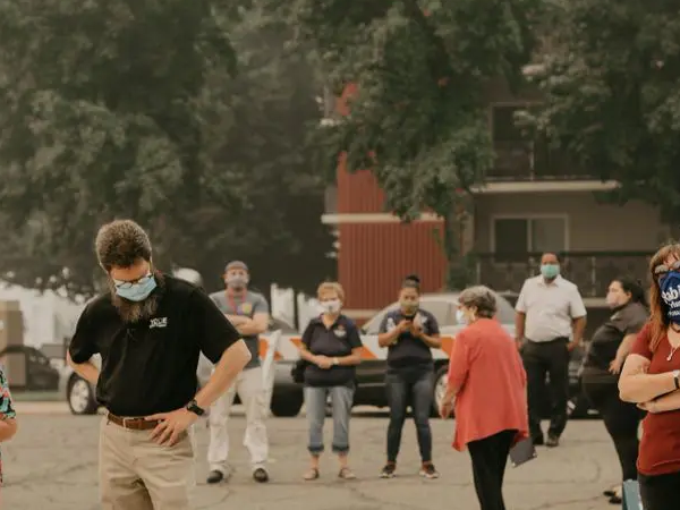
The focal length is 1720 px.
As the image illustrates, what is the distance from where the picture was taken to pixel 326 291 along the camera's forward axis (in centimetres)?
1533

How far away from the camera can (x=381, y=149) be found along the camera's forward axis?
118ft

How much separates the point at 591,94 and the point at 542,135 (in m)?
1.93

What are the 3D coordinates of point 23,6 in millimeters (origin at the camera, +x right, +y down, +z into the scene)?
(-6462, -5068, 35309)

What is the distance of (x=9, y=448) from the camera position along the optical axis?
1784 centimetres

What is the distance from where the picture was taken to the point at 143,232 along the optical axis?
7146 millimetres

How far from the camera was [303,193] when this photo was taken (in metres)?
49.0

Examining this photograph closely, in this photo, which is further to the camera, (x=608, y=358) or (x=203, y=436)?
(x=203, y=436)

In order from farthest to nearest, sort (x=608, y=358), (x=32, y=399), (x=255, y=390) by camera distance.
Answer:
(x=32, y=399), (x=255, y=390), (x=608, y=358)

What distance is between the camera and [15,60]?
3611cm

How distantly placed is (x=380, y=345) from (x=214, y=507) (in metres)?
2.54

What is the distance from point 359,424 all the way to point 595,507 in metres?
7.68

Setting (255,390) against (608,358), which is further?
(255,390)

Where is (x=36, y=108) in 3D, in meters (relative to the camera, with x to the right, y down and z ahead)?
(-6.22, -3.00, 35.40)

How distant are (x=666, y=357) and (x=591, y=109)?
95.8 ft

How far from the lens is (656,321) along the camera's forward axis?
6878mm

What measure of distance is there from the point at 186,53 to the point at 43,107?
4.05m

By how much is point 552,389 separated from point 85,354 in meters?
10.5

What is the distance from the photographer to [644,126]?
3556cm

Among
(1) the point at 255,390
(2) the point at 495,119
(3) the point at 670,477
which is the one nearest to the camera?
(3) the point at 670,477

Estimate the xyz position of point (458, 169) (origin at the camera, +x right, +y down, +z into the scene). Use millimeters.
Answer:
(2397, -1729, 34819)

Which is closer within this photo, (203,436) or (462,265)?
(203,436)

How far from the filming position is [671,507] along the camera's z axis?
671cm
